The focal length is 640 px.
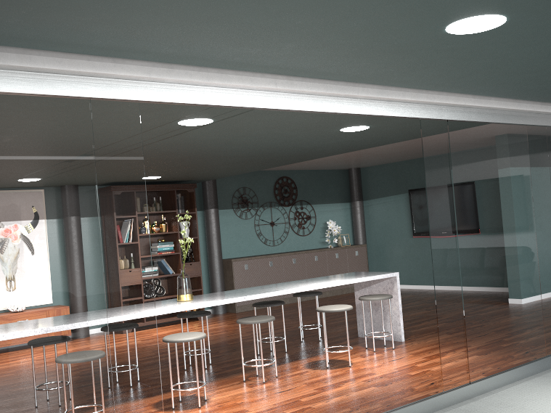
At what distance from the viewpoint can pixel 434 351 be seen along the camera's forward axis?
19.3ft

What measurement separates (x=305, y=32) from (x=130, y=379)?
1.68 meters

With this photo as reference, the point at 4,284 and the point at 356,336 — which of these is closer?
the point at 4,284

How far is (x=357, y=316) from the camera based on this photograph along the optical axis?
6.94 m

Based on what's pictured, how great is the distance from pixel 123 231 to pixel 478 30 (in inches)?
70.1

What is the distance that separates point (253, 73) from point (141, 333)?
1401 mm

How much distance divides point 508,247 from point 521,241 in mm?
182

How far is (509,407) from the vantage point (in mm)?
4057

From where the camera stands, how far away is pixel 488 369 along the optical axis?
14.7 feet

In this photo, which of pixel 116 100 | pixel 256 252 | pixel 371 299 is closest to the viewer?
pixel 116 100

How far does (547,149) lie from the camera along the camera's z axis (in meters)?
5.19

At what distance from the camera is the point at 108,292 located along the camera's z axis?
111 inches

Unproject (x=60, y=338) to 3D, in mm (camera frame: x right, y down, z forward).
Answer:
(-897, 551, 2654)

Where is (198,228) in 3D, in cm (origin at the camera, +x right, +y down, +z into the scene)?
(-119, 34, 994)

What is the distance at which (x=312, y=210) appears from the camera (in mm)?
11419

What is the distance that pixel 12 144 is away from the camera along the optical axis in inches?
102

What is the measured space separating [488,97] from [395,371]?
2.26 m

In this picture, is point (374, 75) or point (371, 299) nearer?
point (374, 75)

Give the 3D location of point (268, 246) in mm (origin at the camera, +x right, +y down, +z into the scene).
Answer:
(-123, 669, 10760)

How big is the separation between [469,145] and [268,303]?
2630 mm

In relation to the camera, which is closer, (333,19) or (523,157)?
(333,19)

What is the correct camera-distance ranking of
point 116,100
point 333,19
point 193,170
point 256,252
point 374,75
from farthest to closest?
point 256,252 → point 193,170 → point 374,75 → point 116,100 → point 333,19

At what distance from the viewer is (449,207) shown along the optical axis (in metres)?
4.37
